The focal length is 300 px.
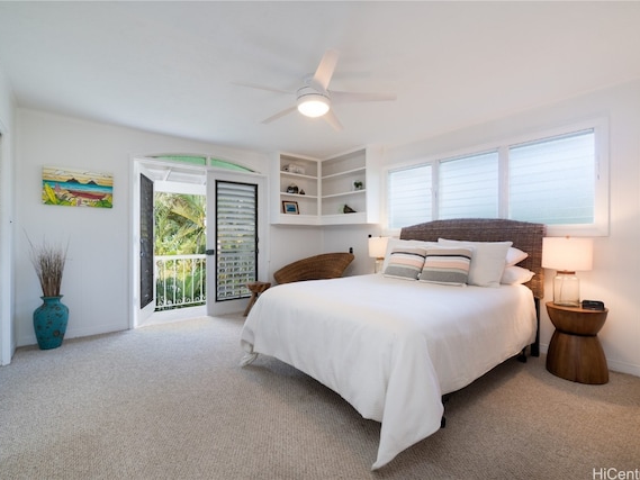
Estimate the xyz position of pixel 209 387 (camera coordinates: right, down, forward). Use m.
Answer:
(-0.83, 1.11, 2.30)

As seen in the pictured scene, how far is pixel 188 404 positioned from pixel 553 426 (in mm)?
2302

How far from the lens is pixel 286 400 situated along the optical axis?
2.11m

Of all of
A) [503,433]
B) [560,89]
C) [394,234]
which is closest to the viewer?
[503,433]

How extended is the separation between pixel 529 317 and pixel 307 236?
3.51 meters

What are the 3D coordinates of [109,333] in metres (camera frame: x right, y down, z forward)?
(-2.48, 1.10, 3.63)

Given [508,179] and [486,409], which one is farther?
[508,179]

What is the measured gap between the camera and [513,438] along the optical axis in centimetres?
167

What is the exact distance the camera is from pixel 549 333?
9.50 ft

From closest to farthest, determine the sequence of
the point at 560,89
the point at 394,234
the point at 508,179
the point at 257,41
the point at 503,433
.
the point at 503,433 → the point at 257,41 → the point at 560,89 → the point at 508,179 → the point at 394,234

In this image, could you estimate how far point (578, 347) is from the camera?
2345mm

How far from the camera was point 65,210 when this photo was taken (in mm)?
3434

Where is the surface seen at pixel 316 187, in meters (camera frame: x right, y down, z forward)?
(-0.05, -0.94, 5.39)

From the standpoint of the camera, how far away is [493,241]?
317 centimetres

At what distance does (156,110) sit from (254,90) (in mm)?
1208

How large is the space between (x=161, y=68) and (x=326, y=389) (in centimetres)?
278

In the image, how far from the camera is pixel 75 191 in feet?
11.4

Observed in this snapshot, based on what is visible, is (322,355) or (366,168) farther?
(366,168)

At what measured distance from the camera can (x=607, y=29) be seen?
6.20ft

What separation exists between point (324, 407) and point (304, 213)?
3.61 m

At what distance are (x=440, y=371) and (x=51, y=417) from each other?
7.82ft

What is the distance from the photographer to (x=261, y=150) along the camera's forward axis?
4.66 m

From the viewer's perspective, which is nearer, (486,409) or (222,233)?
(486,409)
